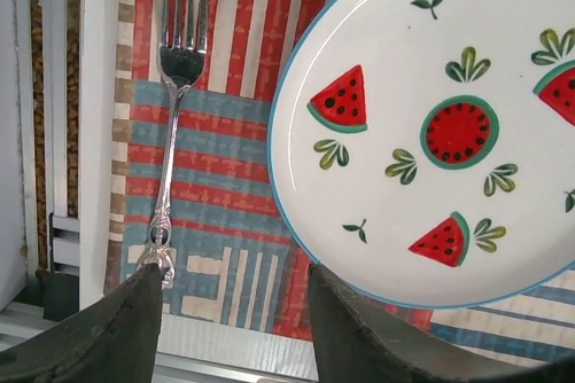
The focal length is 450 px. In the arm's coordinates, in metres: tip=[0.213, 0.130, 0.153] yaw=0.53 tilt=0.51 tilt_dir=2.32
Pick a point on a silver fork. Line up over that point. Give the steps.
Silver fork: at (181, 60)
Where the gripper would land: (263, 167)
Error right in the picture ~ -0.046 m
Error up in the picture ~ 0.064 m
Picture right, in the arm's axes = (cos(yaw), sin(yaw)) = (cos(0.53), sin(0.53)) = (0.863, 0.506)
Picture up, in the arm's axes = (-sin(yaw), cos(yaw)) = (-0.506, 0.863)
Move = error right * picture right + error up * picture up = -0.046 * (0.863, 0.506) + 0.064 * (-0.506, 0.863) = (-0.072, 0.032) m
New position = tip + move = (0.213, 0.130) + (-0.072, 0.032) = (0.141, 0.162) m
Distance to move = sqrt((-0.072)**2 + 0.032**2) = 0.079 m
Lined up to begin with (within 0.02 m)? 0.079 >= 0.02, so no
